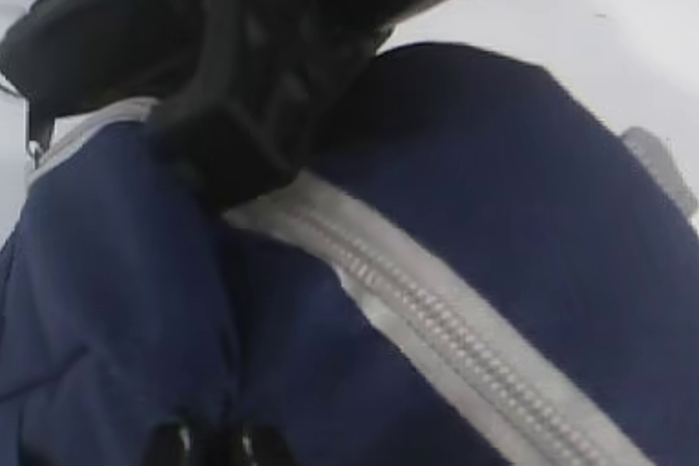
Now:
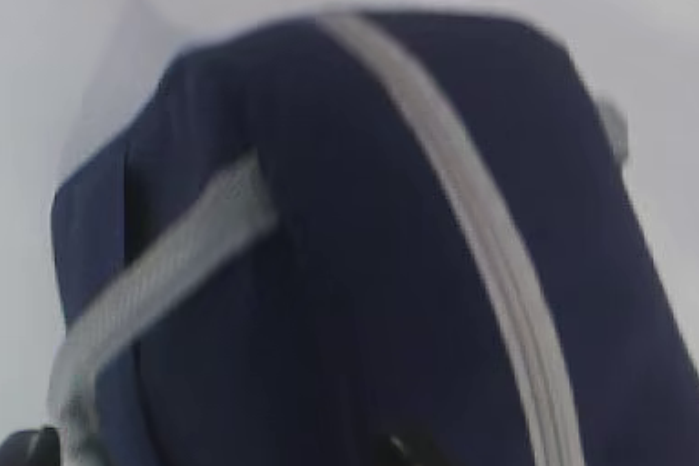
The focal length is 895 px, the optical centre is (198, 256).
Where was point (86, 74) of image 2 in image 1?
out of view
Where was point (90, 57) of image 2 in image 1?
out of view
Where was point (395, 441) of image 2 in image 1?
on the gripper
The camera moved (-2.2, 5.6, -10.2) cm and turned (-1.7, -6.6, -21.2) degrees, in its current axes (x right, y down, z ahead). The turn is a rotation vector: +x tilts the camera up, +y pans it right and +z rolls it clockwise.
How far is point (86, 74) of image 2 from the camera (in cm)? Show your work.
Match in image 1: out of view, so can't triangulate
Depth ~ 46.3 cm
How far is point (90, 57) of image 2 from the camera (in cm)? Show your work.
Match in image 1: out of view, so can't triangulate
Depth ~ 46.5 cm
